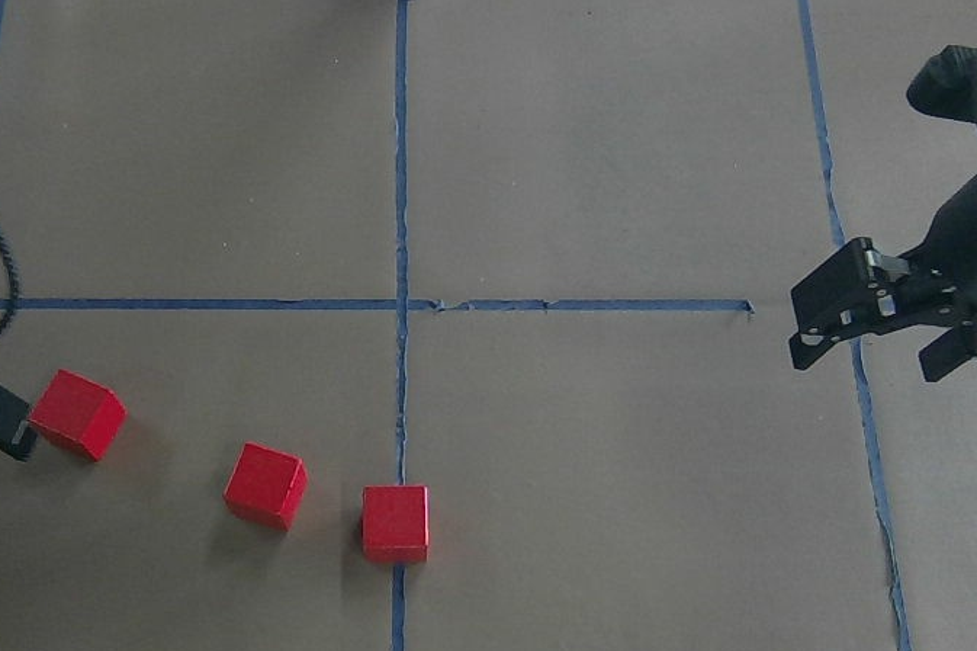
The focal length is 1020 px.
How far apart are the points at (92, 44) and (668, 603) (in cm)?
75.4
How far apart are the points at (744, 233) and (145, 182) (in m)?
0.553
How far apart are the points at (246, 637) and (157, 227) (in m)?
0.384
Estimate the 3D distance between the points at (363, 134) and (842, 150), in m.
0.454
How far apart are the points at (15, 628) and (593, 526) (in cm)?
46.4
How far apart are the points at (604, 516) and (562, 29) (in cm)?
50.1
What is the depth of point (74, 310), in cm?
89.4
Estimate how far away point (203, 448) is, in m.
0.851
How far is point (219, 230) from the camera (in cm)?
92.6
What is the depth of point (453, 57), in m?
0.992
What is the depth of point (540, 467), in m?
0.848
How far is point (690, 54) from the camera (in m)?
0.995
